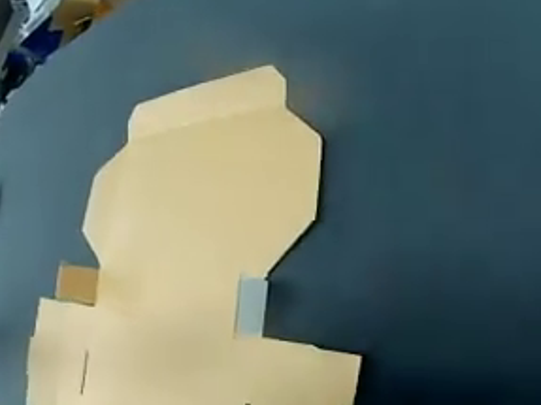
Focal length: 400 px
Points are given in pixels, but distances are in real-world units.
What's the as-the-crow-flies distance from the point at (x=293, y=236) to the point at (x=345, y=164)? about 6.1 cm
how far apart the point at (x=276, y=172) and the point at (x=146, y=106) about 19.2 cm
Which is nearer to the camera, would you say: the point at (x=59, y=373) or the point at (x=276, y=172)? the point at (x=276, y=172)
